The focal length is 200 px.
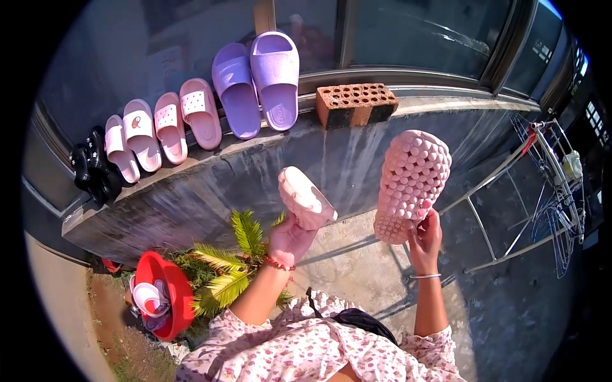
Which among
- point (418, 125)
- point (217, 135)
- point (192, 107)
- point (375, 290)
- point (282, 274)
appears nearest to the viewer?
point (282, 274)

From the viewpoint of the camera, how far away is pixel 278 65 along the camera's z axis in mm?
364

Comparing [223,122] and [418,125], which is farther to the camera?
[418,125]

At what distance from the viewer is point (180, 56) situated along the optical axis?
771 mm

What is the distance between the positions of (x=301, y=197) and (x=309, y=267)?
4.077ft

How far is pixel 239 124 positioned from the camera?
19.25 inches

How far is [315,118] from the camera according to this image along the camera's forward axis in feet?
1.84

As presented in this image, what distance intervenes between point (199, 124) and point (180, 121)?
0.215 feet

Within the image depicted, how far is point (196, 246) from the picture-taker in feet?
2.70

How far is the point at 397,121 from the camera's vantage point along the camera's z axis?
25.29 inches

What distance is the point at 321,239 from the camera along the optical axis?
4.863 ft

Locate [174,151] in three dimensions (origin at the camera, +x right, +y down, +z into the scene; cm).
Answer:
(-43.3, -11.9, 45.9)

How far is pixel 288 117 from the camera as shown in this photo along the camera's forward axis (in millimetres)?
508

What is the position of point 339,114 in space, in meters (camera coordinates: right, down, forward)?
(0.051, -0.205, 0.495)

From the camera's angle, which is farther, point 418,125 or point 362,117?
point 418,125

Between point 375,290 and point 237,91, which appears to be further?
point 375,290

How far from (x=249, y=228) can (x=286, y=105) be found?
2.115 feet

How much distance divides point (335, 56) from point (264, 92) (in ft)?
0.82

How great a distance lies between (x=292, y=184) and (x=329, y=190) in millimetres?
680

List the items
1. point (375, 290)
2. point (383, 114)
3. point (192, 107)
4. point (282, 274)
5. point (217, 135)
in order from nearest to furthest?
point (282, 274) → point (192, 107) → point (217, 135) → point (383, 114) → point (375, 290)

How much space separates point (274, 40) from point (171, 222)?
834 mm

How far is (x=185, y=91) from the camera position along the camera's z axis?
15.41 inches

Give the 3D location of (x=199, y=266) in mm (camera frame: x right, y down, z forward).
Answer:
(-730, 458, 974)
